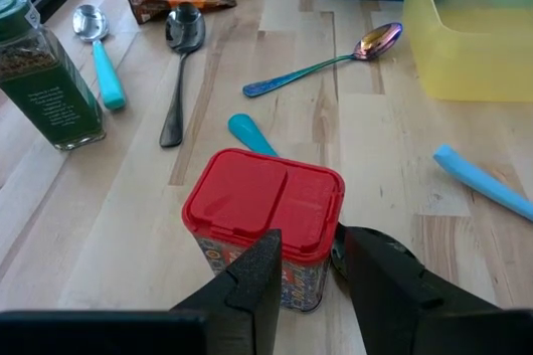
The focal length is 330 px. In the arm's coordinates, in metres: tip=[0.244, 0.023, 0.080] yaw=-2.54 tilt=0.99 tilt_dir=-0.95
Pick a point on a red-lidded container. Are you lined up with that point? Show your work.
Red-lidded container: at (260, 217)
Where the gripper would land if it went straight down: (312, 269)
Offset right in the image ≈ -0.021 m
Offset up in the image ≈ 0.019 m
Image right, in the arm's axes = (cos(yaw), sin(yaw)) = (cos(-2.54), sin(-2.54)) = (-0.824, -0.566)
Image up, in the arm's axes = (-sin(yaw), cos(yaw)) = (0.566, -0.824)
Move = offset right × image right + offset up × image up = -0.021 × (-0.824, -0.566) + 0.019 × (0.566, -0.824) = (0.028, -0.004) m
Target = tip + move = (0.244, 0.023) + (0.028, -0.004) = (0.272, 0.019) m
Length of the move = √(0.028² + (-0.004)²) = 0.028 m
Lined up (within 0.02 m)? 0.028 ≥ 0.02, so no
